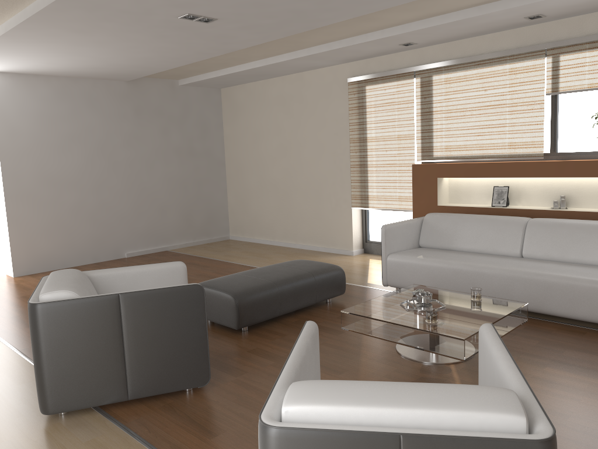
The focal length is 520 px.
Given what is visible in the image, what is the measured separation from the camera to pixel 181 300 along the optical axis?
291 cm

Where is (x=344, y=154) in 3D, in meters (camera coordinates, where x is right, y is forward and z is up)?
(0.61, 6.86, 0.92)

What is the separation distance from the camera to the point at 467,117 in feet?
18.3

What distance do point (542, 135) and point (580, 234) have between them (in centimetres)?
120

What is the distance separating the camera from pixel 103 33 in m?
4.61

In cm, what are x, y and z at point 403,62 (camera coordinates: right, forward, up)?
(122, 607, 190)

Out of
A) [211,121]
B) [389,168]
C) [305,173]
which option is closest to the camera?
[389,168]

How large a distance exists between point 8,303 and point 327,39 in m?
4.31

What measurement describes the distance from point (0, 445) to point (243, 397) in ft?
4.03

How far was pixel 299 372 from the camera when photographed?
1741 mm

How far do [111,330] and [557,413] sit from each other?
2.36 metres

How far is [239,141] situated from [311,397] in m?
7.28

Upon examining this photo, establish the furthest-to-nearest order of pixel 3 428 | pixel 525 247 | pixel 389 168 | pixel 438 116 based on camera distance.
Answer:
1. pixel 389 168
2. pixel 438 116
3. pixel 525 247
4. pixel 3 428

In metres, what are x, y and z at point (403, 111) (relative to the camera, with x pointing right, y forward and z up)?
(1.24, 6.12, 1.34)

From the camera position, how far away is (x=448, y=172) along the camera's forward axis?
225 inches

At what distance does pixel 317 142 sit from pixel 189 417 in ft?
16.4

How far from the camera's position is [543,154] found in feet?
17.4

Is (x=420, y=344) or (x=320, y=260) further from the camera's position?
(x=320, y=260)

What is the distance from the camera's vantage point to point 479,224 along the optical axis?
4947 mm

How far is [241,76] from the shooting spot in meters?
7.40

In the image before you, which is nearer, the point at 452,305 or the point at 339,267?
the point at 452,305

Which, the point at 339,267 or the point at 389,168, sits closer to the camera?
the point at 339,267

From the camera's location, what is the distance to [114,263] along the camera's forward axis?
7.09m
